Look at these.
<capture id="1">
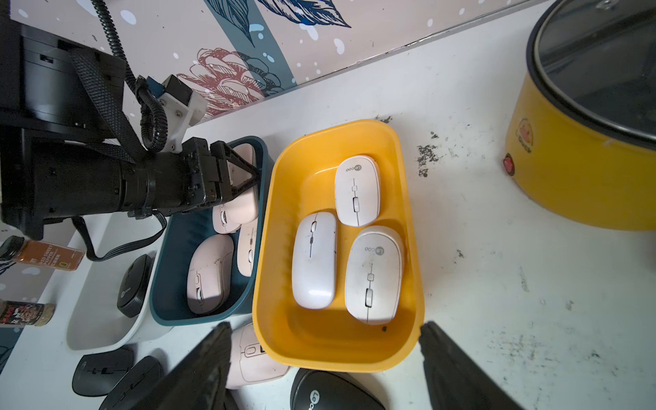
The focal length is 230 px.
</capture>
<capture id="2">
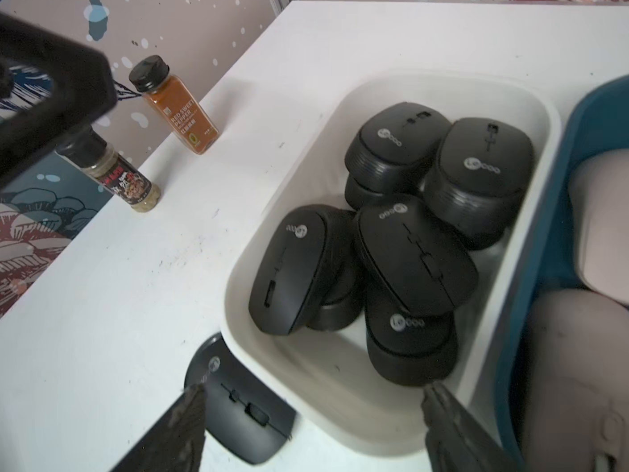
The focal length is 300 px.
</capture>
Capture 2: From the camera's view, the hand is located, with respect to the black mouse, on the left.
